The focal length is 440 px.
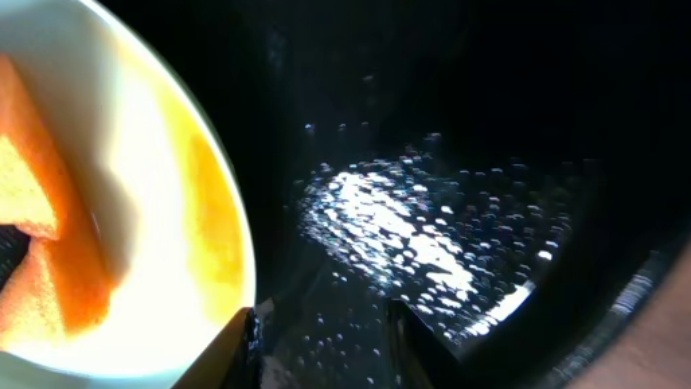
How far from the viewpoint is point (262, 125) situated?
5.34 inches

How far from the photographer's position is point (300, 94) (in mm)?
128

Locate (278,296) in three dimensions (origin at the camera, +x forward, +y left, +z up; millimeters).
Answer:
(162, 25, -38)

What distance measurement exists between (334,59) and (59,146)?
0.327ft

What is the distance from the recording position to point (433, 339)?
7.7 cm

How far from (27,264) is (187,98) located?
3.07 inches

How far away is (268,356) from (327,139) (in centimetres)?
9.5

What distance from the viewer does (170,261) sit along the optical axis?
15.5 centimetres

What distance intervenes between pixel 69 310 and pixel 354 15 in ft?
0.438

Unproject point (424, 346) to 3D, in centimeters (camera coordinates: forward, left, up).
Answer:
(7.4, -1.3, -2.5)

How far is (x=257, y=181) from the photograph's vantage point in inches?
5.67

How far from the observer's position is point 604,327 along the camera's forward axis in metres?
0.136

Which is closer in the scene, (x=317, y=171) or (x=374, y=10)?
(x=374, y=10)

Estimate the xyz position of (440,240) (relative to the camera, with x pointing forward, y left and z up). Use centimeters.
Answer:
(13.7, -2.9, -1.4)

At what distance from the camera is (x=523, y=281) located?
0.136m

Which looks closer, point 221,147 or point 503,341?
point 221,147

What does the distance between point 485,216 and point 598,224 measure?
0.094 ft

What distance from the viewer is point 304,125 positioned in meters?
0.132

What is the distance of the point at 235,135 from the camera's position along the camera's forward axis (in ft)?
0.456

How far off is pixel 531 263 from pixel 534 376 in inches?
1.71

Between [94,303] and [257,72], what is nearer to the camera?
[257,72]
